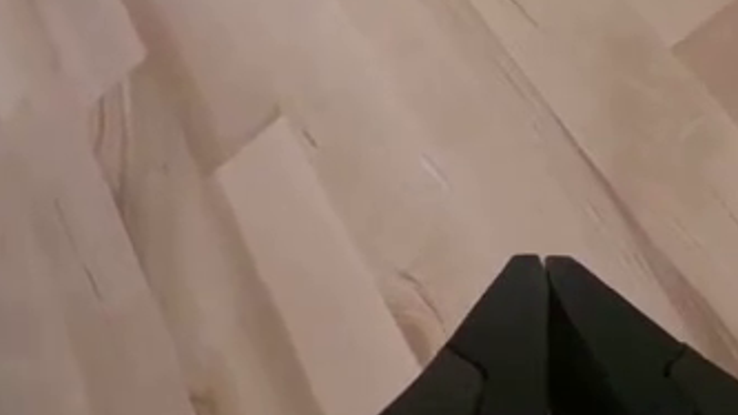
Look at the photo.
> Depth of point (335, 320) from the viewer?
Maybe 11.3 in.
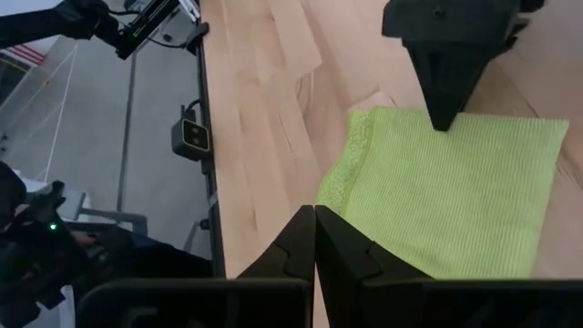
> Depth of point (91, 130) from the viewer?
Maybe 116.4 in.
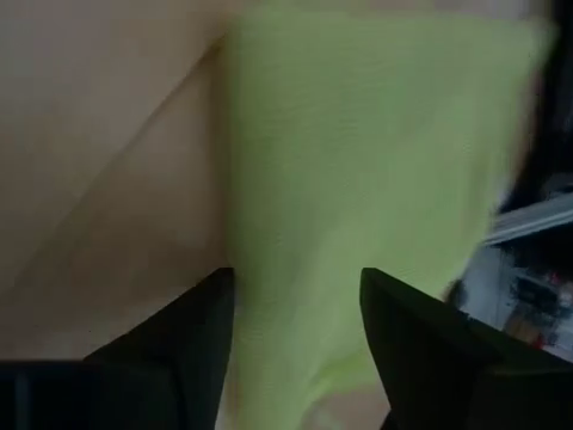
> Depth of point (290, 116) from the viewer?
Maybe 4.1 in.
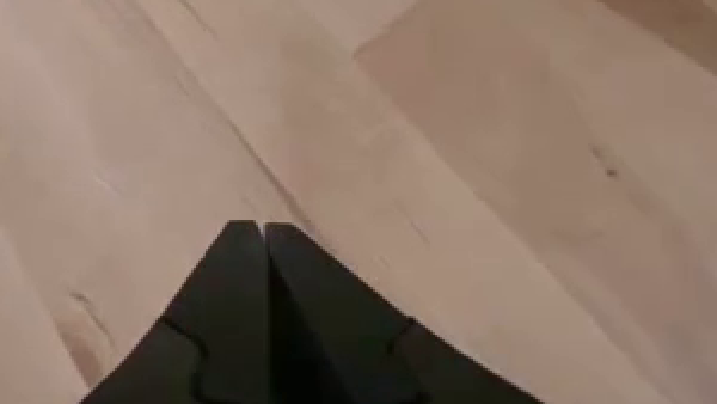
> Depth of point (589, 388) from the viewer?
Maybe 9.6 in.
